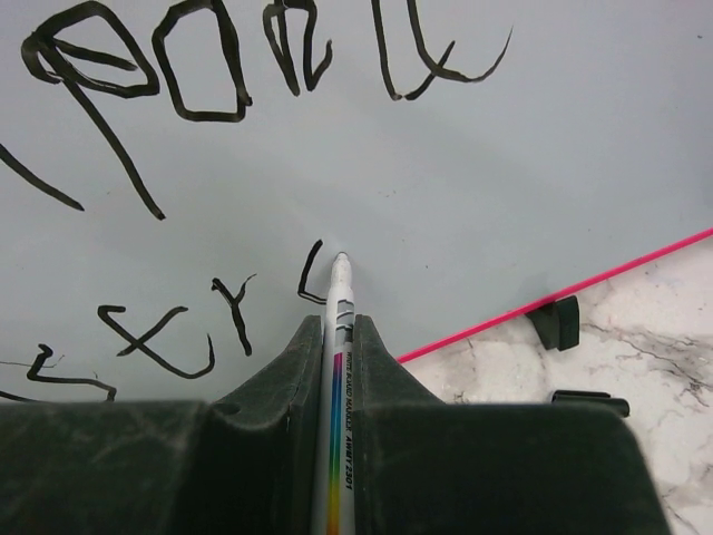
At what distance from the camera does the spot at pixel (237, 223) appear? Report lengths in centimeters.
It's roughly 17 cm from the lens.
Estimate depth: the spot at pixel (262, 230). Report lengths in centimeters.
It's roughly 17 cm from the lens.
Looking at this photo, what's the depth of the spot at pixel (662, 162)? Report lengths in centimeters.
That's 22 cm.
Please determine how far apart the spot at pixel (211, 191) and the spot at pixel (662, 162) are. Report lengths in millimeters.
~220 mm
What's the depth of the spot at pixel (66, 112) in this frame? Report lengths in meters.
That's 0.13 m.
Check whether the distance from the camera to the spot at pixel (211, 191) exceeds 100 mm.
Yes
